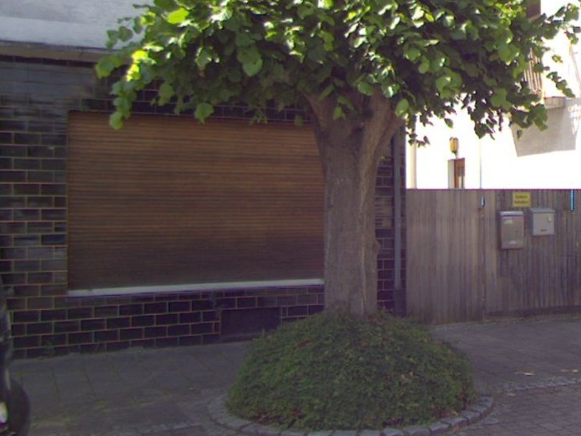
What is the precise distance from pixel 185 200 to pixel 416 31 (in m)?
4.66

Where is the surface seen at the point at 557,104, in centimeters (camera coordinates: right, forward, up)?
(447, 1334, 184)

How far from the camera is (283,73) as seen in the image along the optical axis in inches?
244

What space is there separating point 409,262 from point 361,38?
5.34 m

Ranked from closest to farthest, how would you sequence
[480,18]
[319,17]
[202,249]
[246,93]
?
[480,18]
[319,17]
[246,93]
[202,249]

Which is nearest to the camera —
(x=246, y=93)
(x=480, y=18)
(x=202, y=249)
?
(x=480, y=18)

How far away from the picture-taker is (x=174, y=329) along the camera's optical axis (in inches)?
385

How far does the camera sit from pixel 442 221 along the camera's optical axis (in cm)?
1089

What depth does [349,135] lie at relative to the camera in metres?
6.67

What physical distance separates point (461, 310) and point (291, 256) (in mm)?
2450

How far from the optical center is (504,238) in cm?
1106

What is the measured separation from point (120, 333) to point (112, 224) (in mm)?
1151

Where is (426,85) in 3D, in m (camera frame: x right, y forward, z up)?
(1.04, 6.27, 0.98)

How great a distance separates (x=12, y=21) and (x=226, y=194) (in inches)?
110

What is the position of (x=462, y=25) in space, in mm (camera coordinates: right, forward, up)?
(1165, 5478, 1264)

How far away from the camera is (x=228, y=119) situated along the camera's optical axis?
10070 millimetres

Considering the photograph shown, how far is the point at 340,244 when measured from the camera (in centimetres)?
666

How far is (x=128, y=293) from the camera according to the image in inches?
378

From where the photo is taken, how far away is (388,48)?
6.16 m

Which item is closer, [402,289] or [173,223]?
[173,223]

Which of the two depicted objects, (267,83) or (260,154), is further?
(260,154)

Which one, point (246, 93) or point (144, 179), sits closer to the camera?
point (246, 93)

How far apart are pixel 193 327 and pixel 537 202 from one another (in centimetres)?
494
